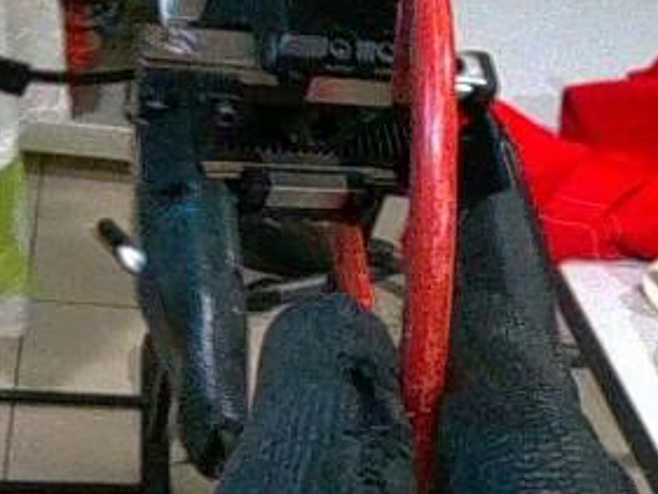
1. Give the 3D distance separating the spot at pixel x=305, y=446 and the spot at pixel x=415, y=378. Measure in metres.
0.014m.
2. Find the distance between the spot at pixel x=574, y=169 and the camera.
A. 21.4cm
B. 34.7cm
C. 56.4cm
C.
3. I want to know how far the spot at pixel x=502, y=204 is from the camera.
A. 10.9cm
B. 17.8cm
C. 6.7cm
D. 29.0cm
B.
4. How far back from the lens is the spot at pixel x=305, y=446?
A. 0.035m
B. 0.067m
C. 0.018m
B.
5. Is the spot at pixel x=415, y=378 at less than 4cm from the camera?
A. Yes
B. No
B.
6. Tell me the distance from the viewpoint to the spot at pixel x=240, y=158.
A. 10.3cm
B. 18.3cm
B.
